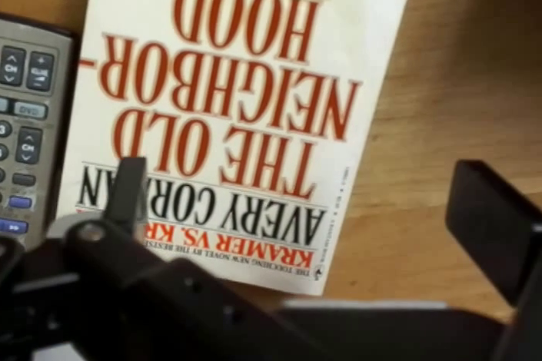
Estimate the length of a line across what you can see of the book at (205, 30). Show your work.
Actual size ≈ 10.6 cm
Edges: (88, 6), (386, 68)
Size in pixels = sqrt((386 - 88)^2 + (68 - 6)^2) = 304 px
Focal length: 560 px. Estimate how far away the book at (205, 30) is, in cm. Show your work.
Depth = focal length * actual size / size in pixels = 560 * 10.6 / 304 = 19.5 cm
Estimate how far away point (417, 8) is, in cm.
20.8
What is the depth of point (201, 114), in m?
0.20
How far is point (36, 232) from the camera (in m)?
0.22
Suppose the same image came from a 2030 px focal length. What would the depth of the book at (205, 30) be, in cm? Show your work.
Depth = focal length * actual size / size in pixels = 2030 * 10.6 / 304 = 70.8 cm
